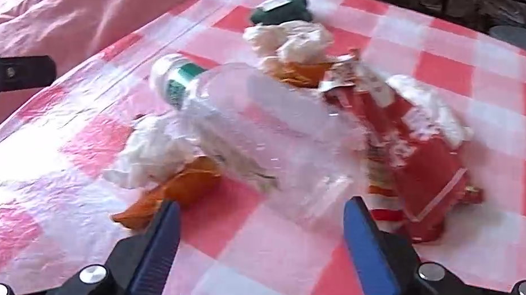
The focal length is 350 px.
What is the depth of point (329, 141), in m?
0.185
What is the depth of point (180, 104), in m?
0.236
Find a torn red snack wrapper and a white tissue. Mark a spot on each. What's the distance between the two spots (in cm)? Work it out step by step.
Torn red snack wrapper: pixel (430, 178), depth ~ 18.7 cm
White tissue: pixel (304, 42), depth ~ 27.8 cm
Gap across the image ~ 11.7 cm
Depth gap = 27.8 - 18.7 = 9.1 cm
Straight-line distance = sqrt(gap across the image**2 + depth gap**2) = sqrt(11.7**2 + 9.1**2) = 14.8 cm
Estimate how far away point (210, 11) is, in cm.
40.7
